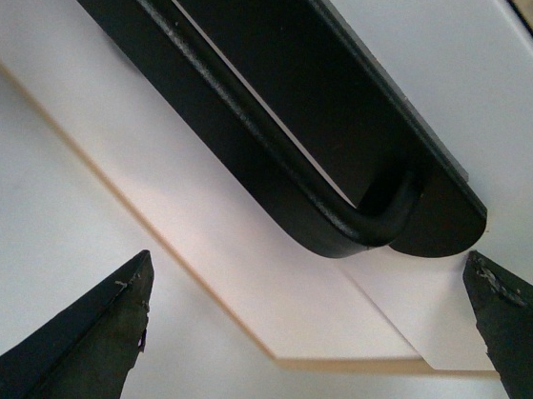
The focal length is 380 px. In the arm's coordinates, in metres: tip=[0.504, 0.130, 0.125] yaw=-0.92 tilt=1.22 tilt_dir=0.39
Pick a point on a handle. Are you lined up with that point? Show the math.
Handle: at (253, 132)
Going straight down, the gripper lands at: (300, 260)
Gap right in the picture ≈ -0.035 m
Gap up in the picture ≈ 0.007 m
Picture right, in the arm's axes = (cos(yaw), sin(yaw)) = (cos(-0.92), sin(-0.92)) = (0.606, -0.796)
Picture up, in the arm's axes = (-sin(yaw), cos(yaw)) = (0.796, 0.606)
Move = gap right * picture right + gap up * picture up = -0.035 * (0.606, -0.796) + 0.007 * (0.796, 0.606) = (-0.016, 0.032) m
New position = tip + move = (0.504, 0.130) + (-0.016, 0.032) = (0.488, 0.162) m
Distance to move = sqrt((-0.016)^2 + 0.032^2) = 0.036 m
Lined up (within 0.02 m)? 0.036 >= 0.02, so no
